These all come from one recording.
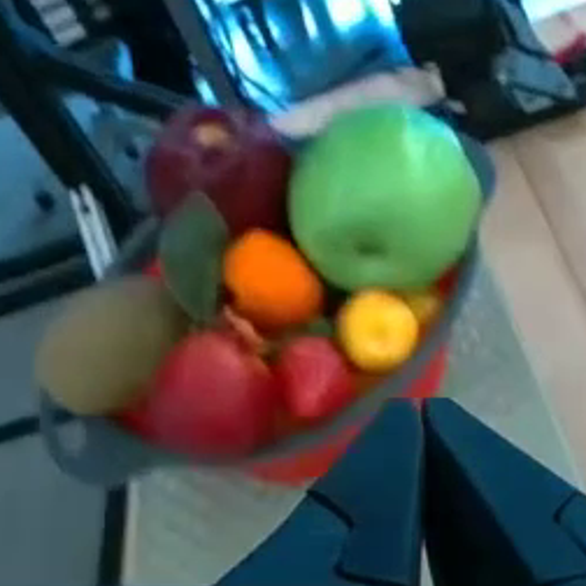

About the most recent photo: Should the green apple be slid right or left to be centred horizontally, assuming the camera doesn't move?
left
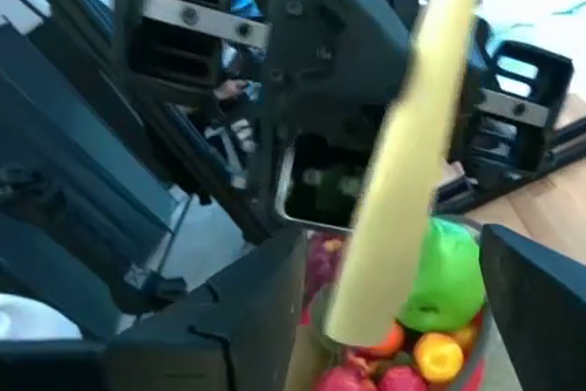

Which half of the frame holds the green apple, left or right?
right
